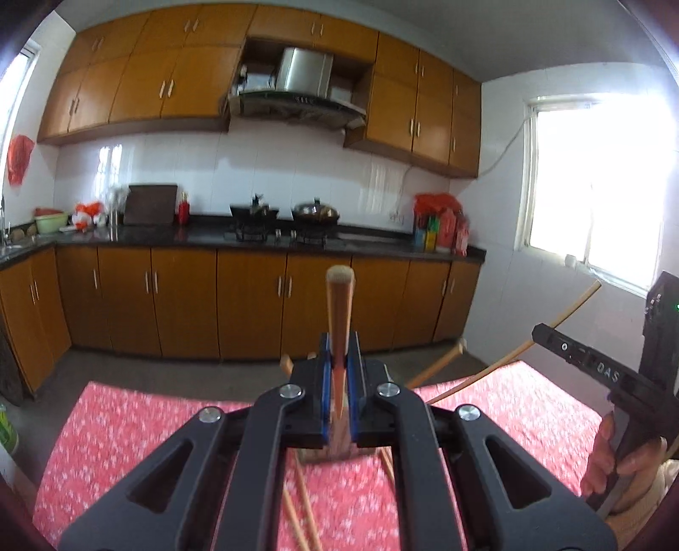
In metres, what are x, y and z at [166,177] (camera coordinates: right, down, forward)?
(-1.225, -0.707, 1.471)

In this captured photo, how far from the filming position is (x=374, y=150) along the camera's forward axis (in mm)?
1806

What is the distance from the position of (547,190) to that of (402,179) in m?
1.234

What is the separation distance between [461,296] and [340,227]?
3.671 ft

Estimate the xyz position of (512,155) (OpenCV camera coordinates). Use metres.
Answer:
(1.369, -0.954, 1.555)

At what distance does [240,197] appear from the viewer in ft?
5.588

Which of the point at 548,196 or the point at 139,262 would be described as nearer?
the point at 139,262

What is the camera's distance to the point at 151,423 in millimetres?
312

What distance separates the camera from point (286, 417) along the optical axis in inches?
2.69

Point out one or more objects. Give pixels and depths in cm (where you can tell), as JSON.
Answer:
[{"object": "dark counter", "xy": [211, 237], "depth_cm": 131.2}, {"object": "wooden chopstick", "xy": [339, 308]}, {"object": "red floral tablecloth", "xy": [127, 432]}, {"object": "wooden holder block", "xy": [327, 453], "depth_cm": 33.0}]

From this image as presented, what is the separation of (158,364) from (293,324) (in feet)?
2.986

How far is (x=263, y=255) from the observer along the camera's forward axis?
133.1 cm

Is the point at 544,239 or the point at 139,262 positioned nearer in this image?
the point at 139,262

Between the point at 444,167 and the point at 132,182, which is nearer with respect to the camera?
the point at 132,182

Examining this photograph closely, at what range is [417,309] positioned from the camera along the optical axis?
179.8 centimetres

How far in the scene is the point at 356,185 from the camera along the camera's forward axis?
77.75 inches

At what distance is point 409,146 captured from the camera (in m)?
1.640

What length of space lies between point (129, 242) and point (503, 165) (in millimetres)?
2608
